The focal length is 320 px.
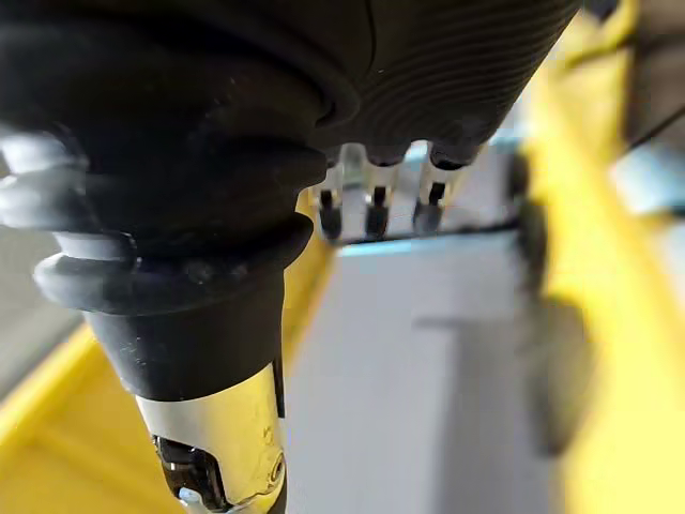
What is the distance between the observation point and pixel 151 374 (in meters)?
0.069

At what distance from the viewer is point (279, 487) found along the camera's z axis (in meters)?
0.101

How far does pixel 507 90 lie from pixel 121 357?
4.15 inches

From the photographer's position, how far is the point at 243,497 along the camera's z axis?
0.089 metres

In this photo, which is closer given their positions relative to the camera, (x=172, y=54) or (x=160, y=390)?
(x=172, y=54)

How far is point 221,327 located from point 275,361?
22mm

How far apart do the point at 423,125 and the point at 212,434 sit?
0.094 meters

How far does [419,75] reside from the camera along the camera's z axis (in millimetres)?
71

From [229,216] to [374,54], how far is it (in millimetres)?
43

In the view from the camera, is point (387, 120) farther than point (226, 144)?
Yes

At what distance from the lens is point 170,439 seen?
7.9cm

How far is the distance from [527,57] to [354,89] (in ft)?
0.121

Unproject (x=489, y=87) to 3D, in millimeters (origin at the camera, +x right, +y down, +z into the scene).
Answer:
(35, -42, 74)

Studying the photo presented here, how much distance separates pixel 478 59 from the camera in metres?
0.067

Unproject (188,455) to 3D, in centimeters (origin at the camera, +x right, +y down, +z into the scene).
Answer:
(-3.6, 4.5, 8.0)

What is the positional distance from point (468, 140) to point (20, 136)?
0.316ft

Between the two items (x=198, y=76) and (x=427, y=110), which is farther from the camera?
(x=427, y=110)

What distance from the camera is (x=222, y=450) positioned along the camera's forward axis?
0.080 metres

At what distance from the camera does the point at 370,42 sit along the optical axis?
0.061 m

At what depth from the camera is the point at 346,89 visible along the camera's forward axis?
65 mm

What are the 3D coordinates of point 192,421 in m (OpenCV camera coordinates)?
(-0.034, 0.035, 0.076)
